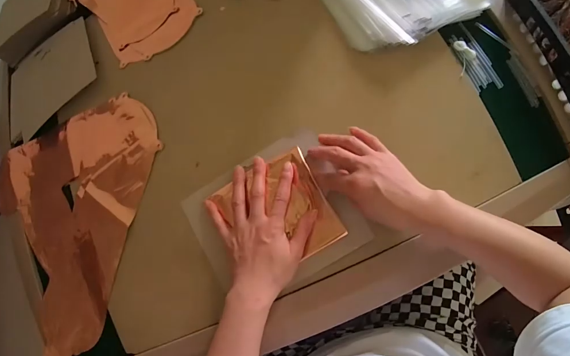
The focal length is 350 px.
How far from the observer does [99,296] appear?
0.45 m

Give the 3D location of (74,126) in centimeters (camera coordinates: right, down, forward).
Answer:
(-34.4, -9.6, 50.1)

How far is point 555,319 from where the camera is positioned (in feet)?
0.69

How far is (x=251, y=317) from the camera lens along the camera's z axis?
0.36 m

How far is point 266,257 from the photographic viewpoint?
384mm

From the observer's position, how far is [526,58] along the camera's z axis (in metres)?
0.42

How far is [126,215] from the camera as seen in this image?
45.5cm

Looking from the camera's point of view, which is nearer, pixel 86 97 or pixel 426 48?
pixel 426 48

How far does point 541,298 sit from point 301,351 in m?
0.41

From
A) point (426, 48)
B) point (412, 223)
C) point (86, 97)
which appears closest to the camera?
point (412, 223)

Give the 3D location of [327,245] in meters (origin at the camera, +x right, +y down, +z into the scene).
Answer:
(0.049, 0.078, 0.404)

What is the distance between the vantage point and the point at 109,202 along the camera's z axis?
465mm

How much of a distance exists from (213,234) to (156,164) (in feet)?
0.43

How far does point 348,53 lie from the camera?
0.45 meters

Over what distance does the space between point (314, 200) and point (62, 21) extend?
1.927ft

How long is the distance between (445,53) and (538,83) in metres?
0.15

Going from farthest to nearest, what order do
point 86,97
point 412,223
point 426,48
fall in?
point 86,97
point 426,48
point 412,223

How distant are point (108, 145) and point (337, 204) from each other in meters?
0.34

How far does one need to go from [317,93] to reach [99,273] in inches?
15.60

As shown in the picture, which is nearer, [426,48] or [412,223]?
[412,223]

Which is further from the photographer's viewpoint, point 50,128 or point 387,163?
point 50,128

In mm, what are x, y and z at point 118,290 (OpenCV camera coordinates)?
(-237, 149, 438)

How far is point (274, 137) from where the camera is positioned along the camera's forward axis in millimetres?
444
